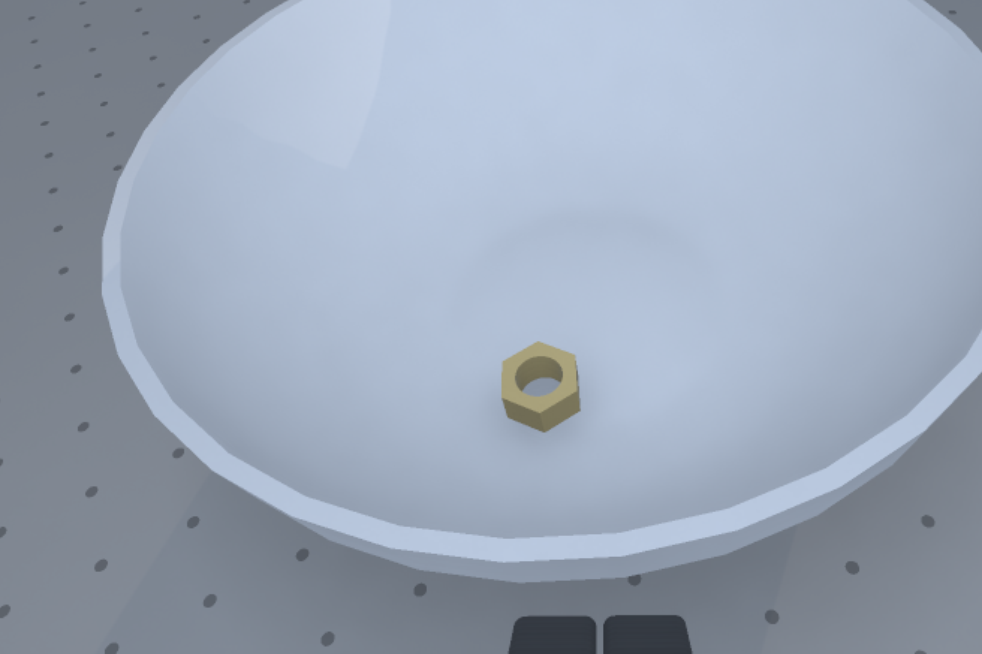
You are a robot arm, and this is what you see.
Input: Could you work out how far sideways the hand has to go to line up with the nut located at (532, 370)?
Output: Measured sideways from the fingers, the position of the nut located at (532, 370) is 1.5 centimeters to the left.
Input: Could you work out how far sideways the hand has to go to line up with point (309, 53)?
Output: Measured sideways from the fingers, the position of point (309, 53) is 7.0 centimeters to the left.
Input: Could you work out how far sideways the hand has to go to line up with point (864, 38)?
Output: Measured sideways from the fingers, the position of point (864, 38) is 6.1 centimeters to the right.
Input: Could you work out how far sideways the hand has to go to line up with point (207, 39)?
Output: Measured sideways from the fingers, the position of point (207, 39) is 14.1 centimeters to the left.
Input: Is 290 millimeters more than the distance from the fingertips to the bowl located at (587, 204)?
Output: yes
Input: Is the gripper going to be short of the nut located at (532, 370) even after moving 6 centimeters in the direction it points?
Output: yes
